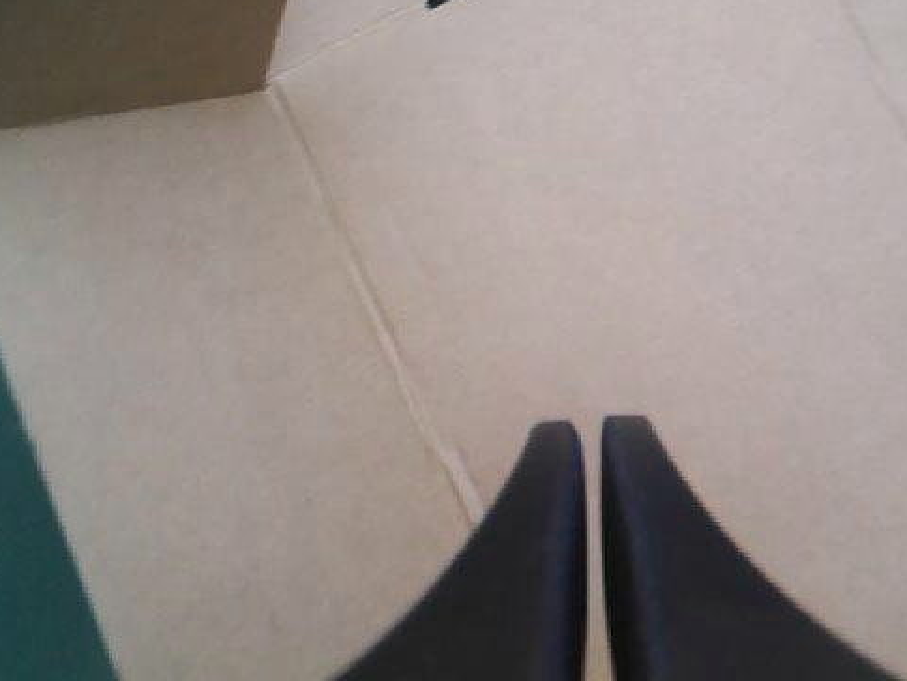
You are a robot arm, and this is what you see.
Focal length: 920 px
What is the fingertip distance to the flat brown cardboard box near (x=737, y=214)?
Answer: about 194 mm
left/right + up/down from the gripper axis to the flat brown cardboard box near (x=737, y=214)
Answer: 52 mm right, then 26 mm down
